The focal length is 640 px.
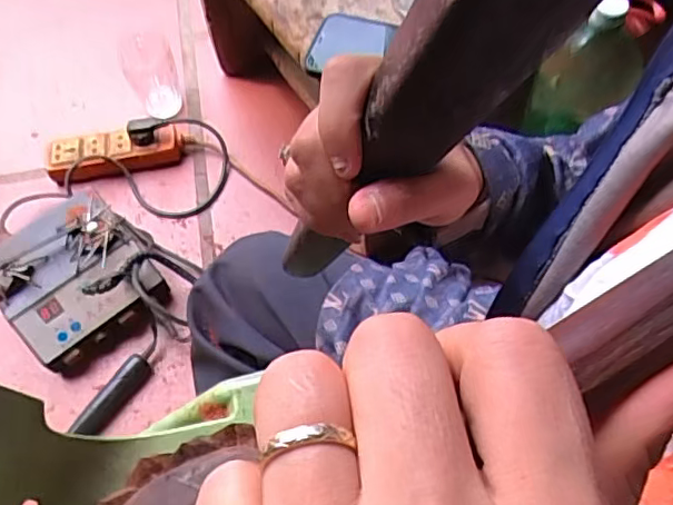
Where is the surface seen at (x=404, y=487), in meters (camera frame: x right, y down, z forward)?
(0.011, 0.038, 0.102)

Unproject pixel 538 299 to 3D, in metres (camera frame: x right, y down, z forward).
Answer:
(0.102, 0.024, 0.326)

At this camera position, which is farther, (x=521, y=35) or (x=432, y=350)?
(x=521, y=35)

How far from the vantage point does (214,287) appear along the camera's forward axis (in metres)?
0.588

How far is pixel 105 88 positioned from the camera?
944 mm

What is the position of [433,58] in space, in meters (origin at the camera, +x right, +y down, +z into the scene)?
(0.029, -0.059, 0.196)

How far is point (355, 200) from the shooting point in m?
0.246

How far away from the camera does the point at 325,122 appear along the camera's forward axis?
242mm

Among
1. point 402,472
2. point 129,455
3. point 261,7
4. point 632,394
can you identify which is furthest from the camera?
point 261,7

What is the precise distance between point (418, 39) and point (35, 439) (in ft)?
1.252

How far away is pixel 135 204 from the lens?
2.926 ft

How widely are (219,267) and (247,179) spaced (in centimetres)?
34.9

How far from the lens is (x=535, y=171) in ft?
1.185

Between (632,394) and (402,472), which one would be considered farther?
(632,394)

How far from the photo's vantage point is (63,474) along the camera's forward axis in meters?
0.459

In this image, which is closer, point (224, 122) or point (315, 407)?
point (315, 407)

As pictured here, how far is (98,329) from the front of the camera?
2.536 feet

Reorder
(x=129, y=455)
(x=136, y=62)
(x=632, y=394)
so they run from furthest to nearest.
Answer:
(x=136, y=62) → (x=129, y=455) → (x=632, y=394)

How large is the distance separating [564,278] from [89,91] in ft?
2.736

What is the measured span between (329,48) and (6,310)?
1.564 ft

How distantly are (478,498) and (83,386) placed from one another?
0.766 metres

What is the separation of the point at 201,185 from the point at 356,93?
0.698 m

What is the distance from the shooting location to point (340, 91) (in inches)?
9.35
